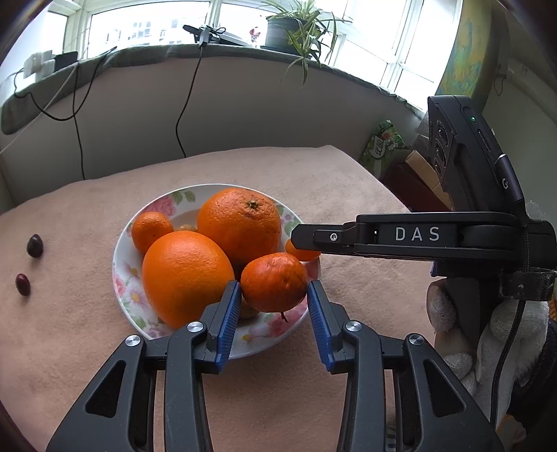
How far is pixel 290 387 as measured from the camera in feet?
0.429

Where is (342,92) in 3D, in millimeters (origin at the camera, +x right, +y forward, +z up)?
(202, 519, 416)

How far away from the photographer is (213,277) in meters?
0.119

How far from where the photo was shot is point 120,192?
0.234 metres

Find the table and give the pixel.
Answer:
(70, 347)

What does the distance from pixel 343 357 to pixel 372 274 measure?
0.179 metres

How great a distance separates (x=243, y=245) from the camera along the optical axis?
6.40 inches

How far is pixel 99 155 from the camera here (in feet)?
1.026

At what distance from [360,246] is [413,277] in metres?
0.203

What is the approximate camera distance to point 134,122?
317 millimetres

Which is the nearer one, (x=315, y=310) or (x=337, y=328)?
(x=337, y=328)

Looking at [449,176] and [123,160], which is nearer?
[449,176]

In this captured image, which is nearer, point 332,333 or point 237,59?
point 332,333

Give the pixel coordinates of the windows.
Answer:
(146,27)

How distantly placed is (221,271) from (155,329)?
66 millimetres

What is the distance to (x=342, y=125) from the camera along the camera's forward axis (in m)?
0.619

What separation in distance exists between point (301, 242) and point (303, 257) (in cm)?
1.6

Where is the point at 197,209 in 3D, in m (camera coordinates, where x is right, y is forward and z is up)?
(-0.082, 0.218, 0.023)

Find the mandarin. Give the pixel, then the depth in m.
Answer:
(273,282), 0.108 m

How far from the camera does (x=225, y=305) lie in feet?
0.312
